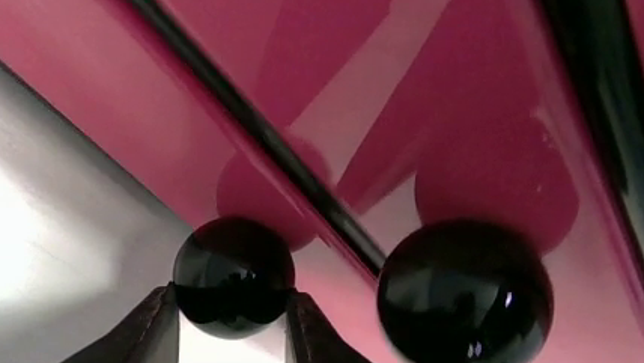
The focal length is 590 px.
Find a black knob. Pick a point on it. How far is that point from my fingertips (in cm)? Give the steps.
Where the fingertips would meet: at (232, 304), depth ≈ 14.9 cm
Black knob: at (464, 285), depth ≈ 10.1 cm
Forward = object depth − fingertip depth = 10.1 − 14.9 = -4.8 cm
Right of the fingertips ≈ 4.1 cm
Down from the fingertips ≈ -0.9 cm
Distance = √(forward² + right² + down²) = √((-4.8)² + 4.1² + (-0.9)²) = 6.4 cm
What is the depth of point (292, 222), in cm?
13.4
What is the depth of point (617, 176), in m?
0.09
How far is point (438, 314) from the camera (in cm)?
10.2
